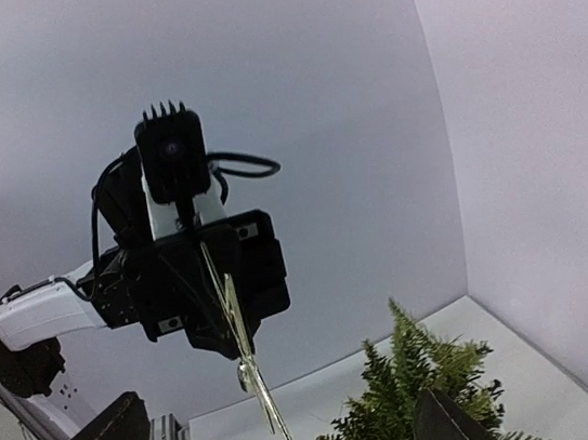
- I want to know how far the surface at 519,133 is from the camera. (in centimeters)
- Approximately 50.7cm
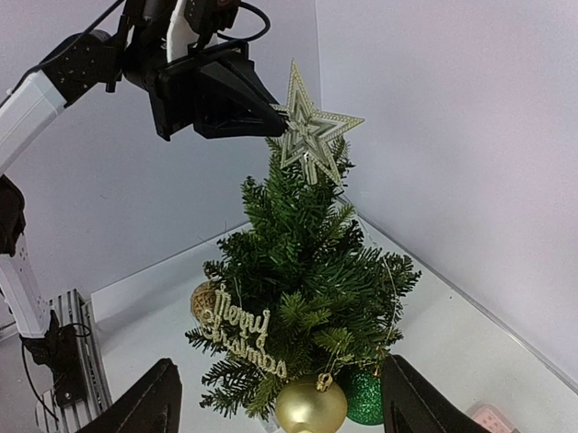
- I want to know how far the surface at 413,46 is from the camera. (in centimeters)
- Approximately 48.8cm
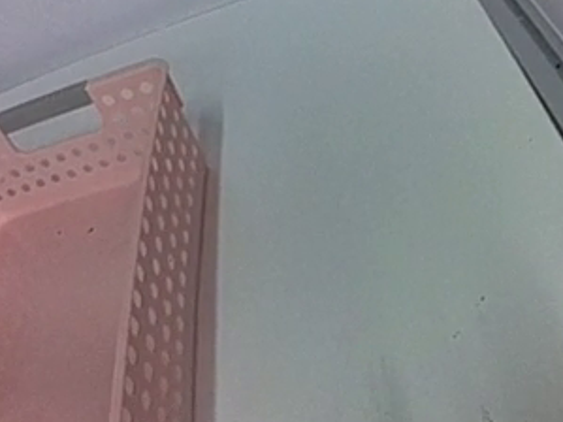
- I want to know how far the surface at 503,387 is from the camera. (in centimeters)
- Approximately 27.4cm
